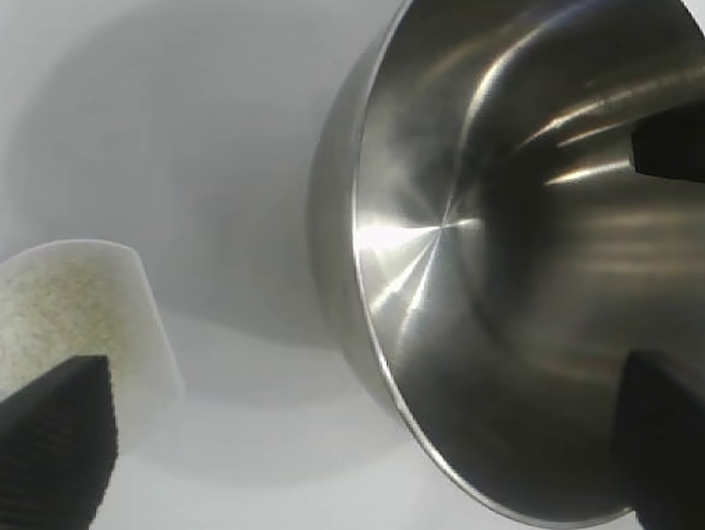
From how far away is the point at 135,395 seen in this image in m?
0.310

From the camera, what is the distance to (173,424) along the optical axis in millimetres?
317

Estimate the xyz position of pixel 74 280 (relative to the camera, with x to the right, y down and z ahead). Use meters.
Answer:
(-0.112, 0.006, 0.295)

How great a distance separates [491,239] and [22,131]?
217 millimetres

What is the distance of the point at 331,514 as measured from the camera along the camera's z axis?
13.59 inches

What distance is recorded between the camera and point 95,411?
0.384 ft

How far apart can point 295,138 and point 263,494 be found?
0.165m

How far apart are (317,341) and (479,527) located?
13.3 cm

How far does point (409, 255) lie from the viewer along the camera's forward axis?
355 millimetres

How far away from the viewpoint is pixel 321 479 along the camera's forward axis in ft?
1.128

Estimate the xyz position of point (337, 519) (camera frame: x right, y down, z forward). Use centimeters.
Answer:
(-0.7, 12.0, 34.6)

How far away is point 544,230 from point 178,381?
0.182 metres

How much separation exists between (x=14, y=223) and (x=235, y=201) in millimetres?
91

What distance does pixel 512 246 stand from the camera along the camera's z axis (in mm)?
354

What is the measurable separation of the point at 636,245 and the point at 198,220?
194 millimetres

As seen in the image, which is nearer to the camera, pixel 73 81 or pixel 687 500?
pixel 687 500

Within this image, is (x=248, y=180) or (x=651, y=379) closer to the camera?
(x=651, y=379)

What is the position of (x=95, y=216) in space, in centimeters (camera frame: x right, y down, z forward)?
(-10.8, -2.1, 30.6)

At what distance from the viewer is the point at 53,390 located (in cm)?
10.6

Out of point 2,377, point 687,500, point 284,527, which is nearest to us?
point 687,500

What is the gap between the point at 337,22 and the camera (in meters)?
0.356

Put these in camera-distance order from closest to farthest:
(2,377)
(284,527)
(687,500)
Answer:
(687,500) < (2,377) < (284,527)

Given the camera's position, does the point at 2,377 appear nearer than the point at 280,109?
Yes
